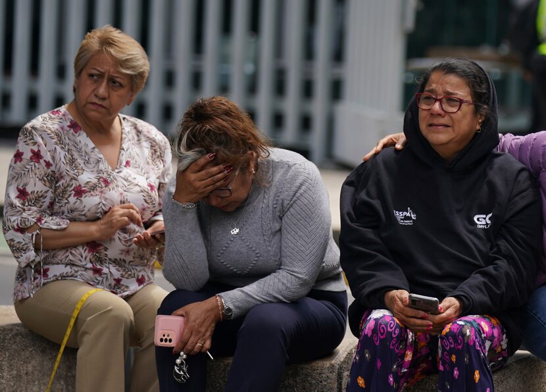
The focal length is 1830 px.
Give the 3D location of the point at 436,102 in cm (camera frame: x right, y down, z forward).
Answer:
(53, -30, 593)

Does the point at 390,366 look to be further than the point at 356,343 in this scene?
No

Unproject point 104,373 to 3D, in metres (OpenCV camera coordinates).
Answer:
(-0.56, 0.59, 6.09)

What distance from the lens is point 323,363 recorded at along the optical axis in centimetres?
614

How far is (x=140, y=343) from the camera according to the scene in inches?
259

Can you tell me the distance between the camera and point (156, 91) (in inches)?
592

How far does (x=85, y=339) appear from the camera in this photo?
6.13 metres

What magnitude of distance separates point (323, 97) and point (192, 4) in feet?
4.39

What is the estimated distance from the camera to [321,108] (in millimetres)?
14367

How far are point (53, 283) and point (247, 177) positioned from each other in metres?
0.85

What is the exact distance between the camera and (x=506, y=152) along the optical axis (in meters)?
6.27

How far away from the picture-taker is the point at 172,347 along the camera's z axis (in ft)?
19.2

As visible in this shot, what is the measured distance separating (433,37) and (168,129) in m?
6.49

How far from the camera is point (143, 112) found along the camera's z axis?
15727 millimetres

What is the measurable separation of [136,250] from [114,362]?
66cm

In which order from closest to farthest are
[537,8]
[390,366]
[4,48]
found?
[390,366], [537,8], [4,48]

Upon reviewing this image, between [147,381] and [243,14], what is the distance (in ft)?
26.8

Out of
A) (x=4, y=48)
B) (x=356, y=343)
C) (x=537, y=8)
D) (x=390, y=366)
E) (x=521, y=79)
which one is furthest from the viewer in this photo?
(x=521, y=79)

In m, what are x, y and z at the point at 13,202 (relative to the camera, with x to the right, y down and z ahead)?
(-0.90, 0.02, 6.32)

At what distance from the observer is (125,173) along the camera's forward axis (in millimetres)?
6695

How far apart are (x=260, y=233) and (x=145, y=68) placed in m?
1.04

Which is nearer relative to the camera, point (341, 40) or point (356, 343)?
point (356, 343)

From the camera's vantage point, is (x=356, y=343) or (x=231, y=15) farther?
(x=231, y=15)
